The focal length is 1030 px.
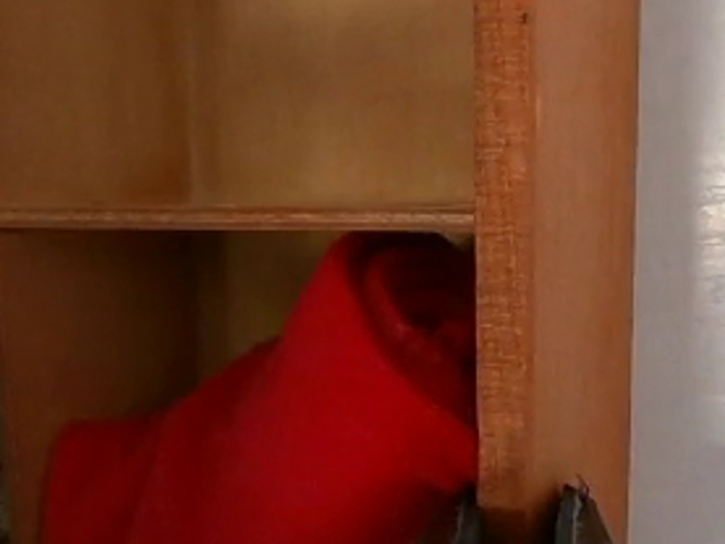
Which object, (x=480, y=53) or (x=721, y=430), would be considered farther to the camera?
(x=721, y=430)

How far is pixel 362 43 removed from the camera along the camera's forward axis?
7.42 inches

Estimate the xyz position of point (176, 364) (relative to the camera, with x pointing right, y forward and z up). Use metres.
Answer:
(-0.035, 0.204, -0.018)

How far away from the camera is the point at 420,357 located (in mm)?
137

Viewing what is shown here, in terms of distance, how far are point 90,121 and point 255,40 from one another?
1.28 inches

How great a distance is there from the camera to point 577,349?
0.144m

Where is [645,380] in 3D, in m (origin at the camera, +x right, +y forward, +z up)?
(0.047, 0.167, -0.018)

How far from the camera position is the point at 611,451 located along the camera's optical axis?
160 mm

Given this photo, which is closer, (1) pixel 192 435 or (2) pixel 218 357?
(1) pixel 192 435

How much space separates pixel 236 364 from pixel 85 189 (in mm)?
50

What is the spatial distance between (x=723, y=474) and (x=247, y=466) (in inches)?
2.99

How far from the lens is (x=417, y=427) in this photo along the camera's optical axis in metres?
0.134

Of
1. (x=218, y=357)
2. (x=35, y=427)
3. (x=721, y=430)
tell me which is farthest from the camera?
(x=218, y=357)

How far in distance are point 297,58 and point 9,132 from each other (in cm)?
4.9

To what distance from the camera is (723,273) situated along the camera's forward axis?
0.159 m

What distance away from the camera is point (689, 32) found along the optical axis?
0.161 meters

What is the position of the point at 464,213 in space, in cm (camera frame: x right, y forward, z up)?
(1.4, 13.8, 0.8)

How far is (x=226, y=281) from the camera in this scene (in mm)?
204

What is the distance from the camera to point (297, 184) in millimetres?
197

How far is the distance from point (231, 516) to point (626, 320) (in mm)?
69

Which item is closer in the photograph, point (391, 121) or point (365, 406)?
point (365, 406)

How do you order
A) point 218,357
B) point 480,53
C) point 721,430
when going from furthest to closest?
point 218,357 > point 721,430 > point 480,53

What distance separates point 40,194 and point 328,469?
79 millimetres
